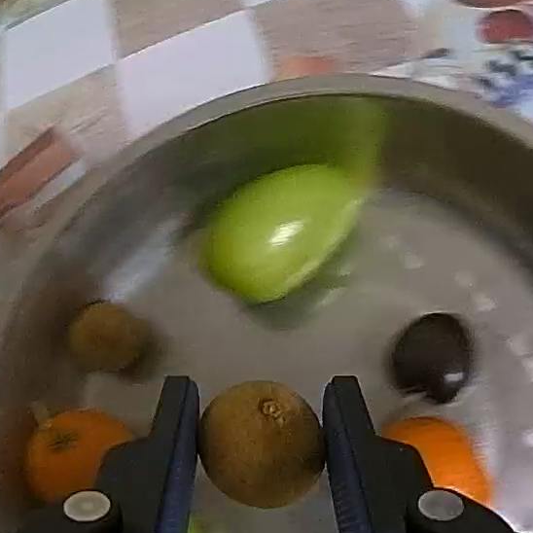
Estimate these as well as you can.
In this frame rotated by 180 degrees, is the orange at (453, 466) to the left or right of the brown round fruit at (259, 435)?
Answer: Left
Using column numbers that increase to the right, is the column of the big green fruit at (269, 237) the bigger number compared with the orange at (453, 466)?
Answer: No
A robot ignoring depth compares the image sizes of the brown round fruit at (259, 435) and the big green fruit at (269, 237). Would it underestimate or overestimate the true size of the brown round fruit at (259, 435) relative to the big green fruit at (269, 237)?
Answer: Overestimate
Using top-left origin pixel coordinates, which of the orange at (453, 466) or the big green fruit at (269, 237) has the maximum vertical coordinate?
Answer: The orange
Towing the big green fruit at (269, 237) and the brown round fruit at (259, 435) away from the lens together, is the big green fruit at (269, 237) the trailing one?
Answer: No
